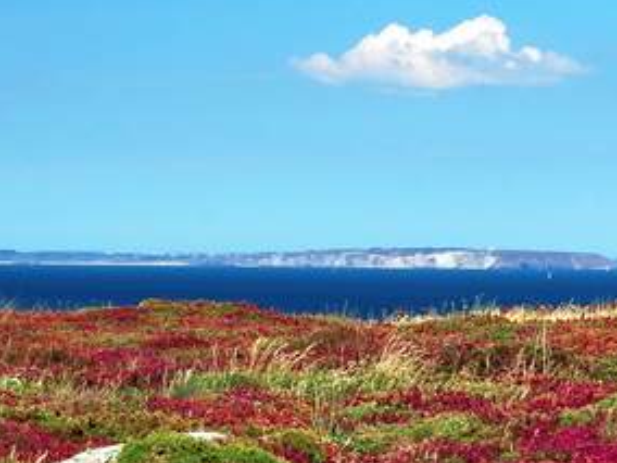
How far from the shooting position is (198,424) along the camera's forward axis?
1736 cm

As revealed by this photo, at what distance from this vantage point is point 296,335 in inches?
1296

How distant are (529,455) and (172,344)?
15.6m

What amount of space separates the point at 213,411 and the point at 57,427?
2.72 meters

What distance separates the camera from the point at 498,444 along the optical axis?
18.3m

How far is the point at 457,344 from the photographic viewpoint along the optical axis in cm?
2815

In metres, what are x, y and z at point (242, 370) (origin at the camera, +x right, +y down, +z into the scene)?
(-1.47, 3.10, 25.59)

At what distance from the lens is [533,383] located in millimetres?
23754

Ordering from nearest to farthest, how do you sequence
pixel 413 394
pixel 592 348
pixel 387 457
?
pixel 387 457
pixel 413 394
pixel 592 348

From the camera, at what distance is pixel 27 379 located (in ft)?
83.0

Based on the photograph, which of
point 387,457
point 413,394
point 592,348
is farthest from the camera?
point 592,348

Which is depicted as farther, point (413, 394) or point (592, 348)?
point (592, 348)

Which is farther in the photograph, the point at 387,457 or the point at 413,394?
the point at 413,394

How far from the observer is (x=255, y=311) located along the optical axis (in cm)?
4453

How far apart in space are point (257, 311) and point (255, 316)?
58.1 inches

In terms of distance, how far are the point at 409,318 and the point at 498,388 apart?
18.3m

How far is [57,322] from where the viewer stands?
127 ft

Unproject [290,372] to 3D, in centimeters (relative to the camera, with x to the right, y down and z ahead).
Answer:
(-41, 315, 2555)

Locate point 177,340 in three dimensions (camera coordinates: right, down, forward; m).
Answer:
(-3.64, 3.02, 31.94)

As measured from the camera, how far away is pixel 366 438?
19.3 meters

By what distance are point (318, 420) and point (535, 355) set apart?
808 cm

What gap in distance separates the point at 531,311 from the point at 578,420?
21.1 metres

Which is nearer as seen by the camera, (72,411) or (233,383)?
(72,411)
